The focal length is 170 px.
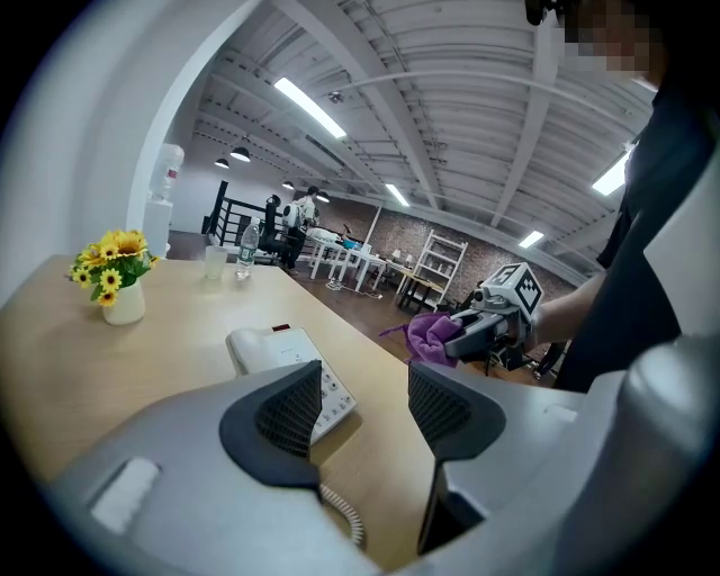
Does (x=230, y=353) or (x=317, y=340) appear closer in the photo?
(x=230, y=353)

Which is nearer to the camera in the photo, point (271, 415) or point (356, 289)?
point (271, 415)

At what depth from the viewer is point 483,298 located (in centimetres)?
24.9

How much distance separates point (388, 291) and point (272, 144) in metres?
5.210

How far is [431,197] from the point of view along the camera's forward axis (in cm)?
398.2

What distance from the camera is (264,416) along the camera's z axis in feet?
0.156

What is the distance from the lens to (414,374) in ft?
0.275

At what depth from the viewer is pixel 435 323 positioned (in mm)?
216

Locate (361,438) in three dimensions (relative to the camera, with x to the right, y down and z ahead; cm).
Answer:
(0.0, 25.9, 22.8)

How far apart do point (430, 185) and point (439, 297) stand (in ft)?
9.445

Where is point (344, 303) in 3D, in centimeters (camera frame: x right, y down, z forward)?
(-28.9, 31.9, 292.9)

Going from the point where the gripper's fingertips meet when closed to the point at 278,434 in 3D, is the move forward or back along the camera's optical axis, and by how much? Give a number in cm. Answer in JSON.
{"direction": "back", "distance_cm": 5.7}

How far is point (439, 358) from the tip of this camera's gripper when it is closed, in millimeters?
129

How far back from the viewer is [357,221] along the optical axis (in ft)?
18.513

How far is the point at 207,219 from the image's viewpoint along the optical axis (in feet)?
11.328

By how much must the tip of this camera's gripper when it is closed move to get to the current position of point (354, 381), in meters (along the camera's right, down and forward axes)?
(-0.023, 0.166, 0.242)

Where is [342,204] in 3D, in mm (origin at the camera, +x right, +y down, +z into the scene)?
(-680, -2925, 5775)

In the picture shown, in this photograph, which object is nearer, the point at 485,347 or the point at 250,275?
the point at 485,347

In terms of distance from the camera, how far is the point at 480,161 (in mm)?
2185

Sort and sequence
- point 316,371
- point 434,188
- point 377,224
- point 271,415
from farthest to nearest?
1. point 377,224
2. point 434,188
3. point 316,371
4. point 271,415

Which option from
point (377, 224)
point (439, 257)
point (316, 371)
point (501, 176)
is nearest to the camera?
point (316, 371)

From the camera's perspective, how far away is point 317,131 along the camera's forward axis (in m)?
2.819

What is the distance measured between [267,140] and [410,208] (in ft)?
15.035

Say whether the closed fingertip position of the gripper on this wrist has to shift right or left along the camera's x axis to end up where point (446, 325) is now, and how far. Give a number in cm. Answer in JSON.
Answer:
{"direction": "right", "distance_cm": 10.3}

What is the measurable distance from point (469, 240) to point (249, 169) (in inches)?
280.19

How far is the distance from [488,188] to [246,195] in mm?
6630

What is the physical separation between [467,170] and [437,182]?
0.951 meters
